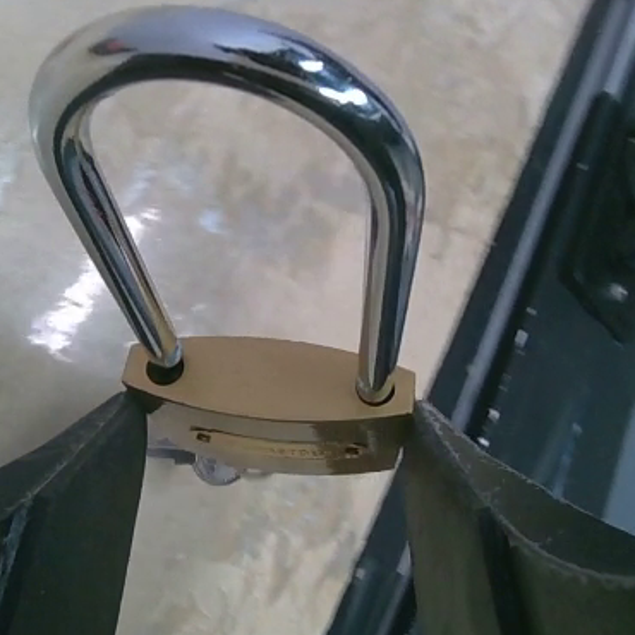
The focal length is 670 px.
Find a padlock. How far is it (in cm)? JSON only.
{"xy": [277, 405], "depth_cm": 12.9}
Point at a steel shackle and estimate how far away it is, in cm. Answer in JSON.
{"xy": [258, 57], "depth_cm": 6.8}
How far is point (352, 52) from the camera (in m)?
0.267
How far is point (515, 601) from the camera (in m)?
0.065
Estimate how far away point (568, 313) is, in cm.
35.1
